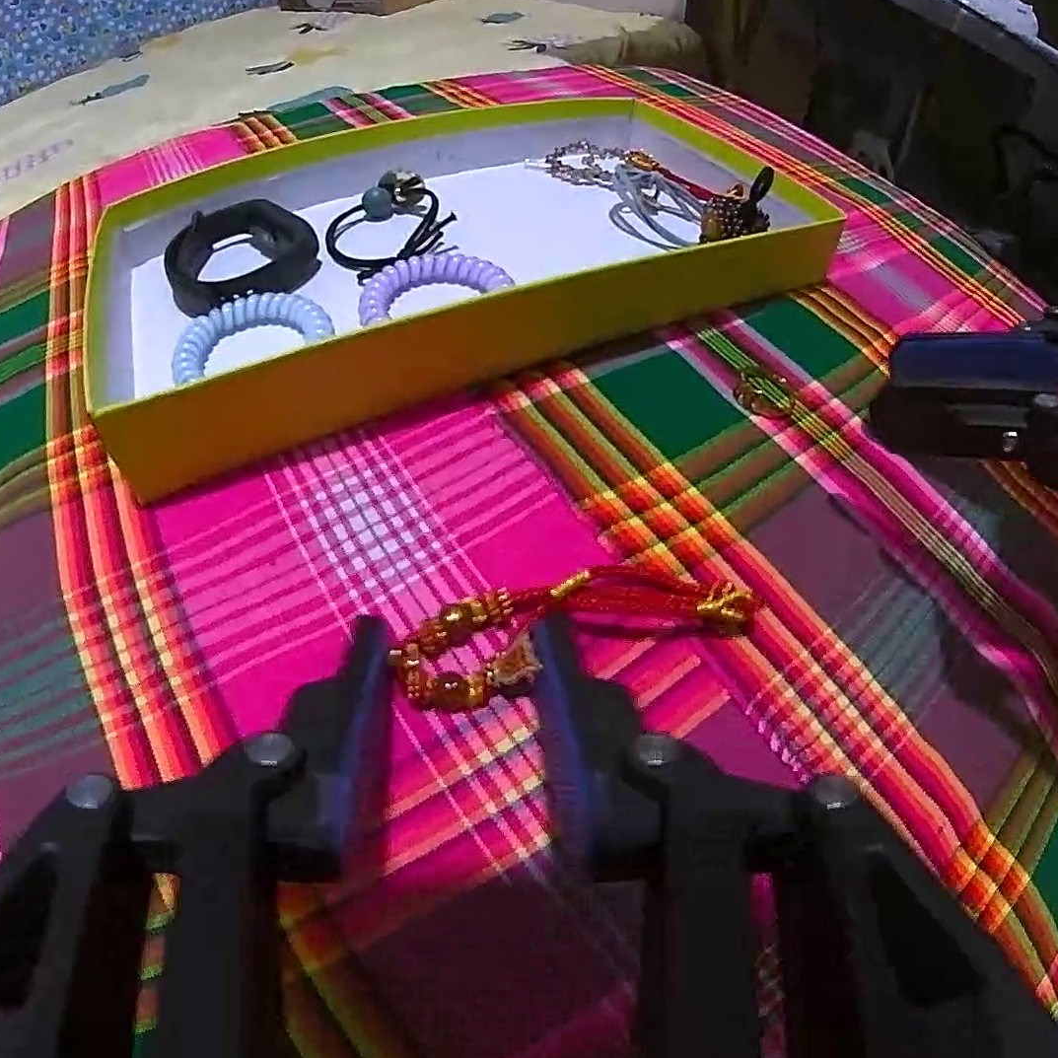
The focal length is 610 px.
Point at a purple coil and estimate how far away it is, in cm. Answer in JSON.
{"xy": [430, 268], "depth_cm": 20.4}
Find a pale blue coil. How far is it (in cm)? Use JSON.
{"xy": [266, 308], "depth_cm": 19.2}
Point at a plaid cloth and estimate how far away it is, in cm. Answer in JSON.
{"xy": [951, 646], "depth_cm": 11.8}
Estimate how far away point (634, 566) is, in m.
0.139
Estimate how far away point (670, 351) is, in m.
0.189
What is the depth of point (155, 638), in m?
0.126
